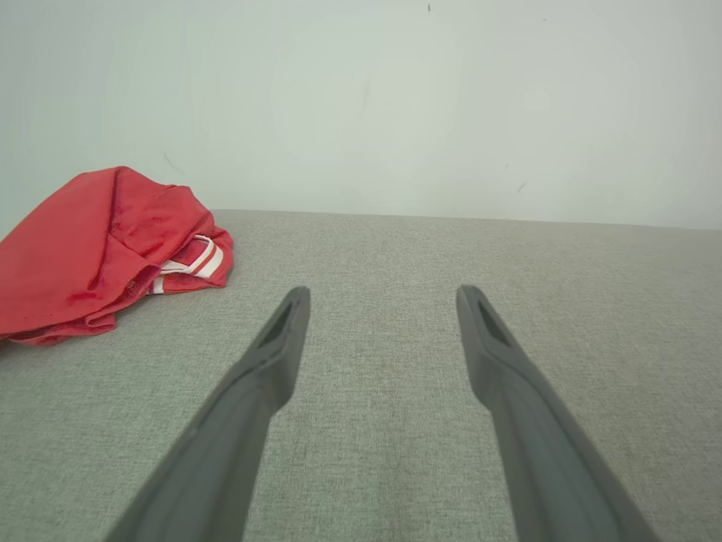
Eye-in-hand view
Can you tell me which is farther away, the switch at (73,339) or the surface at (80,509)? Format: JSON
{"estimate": null}
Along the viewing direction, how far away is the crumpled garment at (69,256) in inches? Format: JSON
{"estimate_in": 11.3}
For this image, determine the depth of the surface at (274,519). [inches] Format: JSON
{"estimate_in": 6.4}
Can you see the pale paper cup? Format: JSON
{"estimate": false}
